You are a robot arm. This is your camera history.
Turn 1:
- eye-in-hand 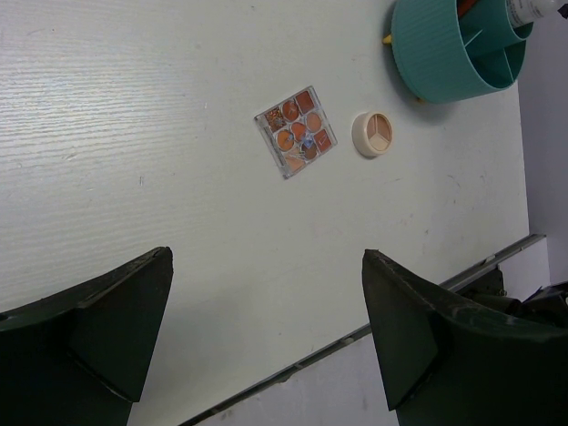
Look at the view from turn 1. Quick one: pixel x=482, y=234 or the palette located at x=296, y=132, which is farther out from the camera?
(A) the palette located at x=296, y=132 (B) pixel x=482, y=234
B
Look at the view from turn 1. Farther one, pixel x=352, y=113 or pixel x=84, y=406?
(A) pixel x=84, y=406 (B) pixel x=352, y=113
B
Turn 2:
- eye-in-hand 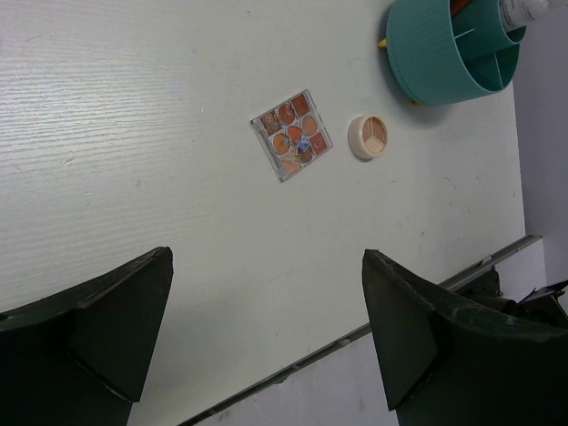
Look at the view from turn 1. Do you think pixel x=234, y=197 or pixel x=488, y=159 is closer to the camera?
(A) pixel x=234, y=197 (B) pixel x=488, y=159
A
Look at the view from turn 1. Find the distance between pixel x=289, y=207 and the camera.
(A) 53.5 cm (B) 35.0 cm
B
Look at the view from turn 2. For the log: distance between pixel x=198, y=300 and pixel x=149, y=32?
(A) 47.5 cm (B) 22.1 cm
B
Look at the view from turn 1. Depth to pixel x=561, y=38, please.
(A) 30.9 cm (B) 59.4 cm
B
